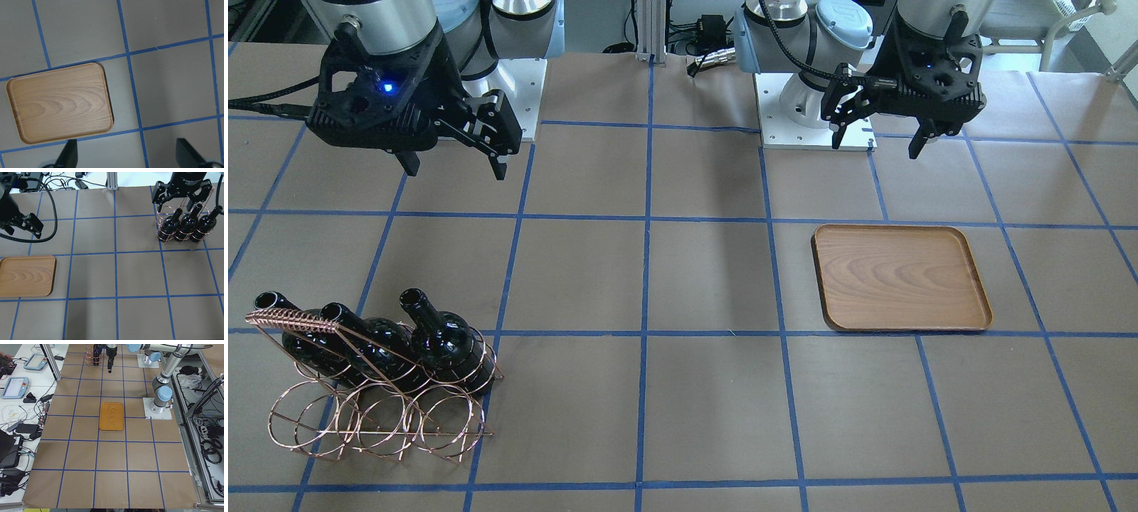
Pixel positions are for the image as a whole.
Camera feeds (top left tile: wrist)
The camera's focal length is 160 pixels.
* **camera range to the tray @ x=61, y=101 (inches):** 20.2
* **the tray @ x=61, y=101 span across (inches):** 8.9
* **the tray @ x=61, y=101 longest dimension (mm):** 319
